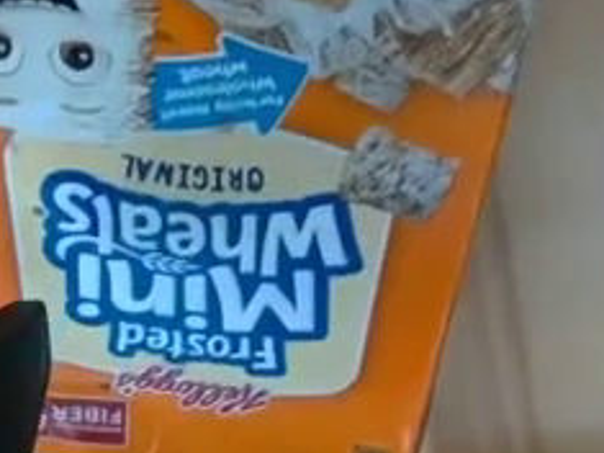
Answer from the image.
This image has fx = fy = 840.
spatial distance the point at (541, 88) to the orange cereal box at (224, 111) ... 0.068 m
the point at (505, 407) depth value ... 0.193 m
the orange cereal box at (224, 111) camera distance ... 0.104 m
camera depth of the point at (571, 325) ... 0.178 m
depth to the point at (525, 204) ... 0.161 m
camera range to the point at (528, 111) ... 0.150 m
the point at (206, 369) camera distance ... 0.132 m
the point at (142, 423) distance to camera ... 0.140 m
